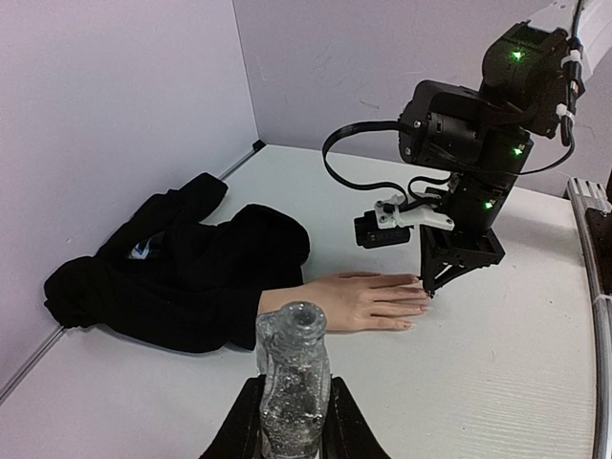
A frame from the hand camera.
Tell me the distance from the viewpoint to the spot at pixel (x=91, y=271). The depth is 38.7 cm.
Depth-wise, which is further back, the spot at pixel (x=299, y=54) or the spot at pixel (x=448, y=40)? The spot at pixel (x=299, y=54) is more distant.
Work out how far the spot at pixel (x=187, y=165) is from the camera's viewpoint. Its depth is about 64.3 cm.
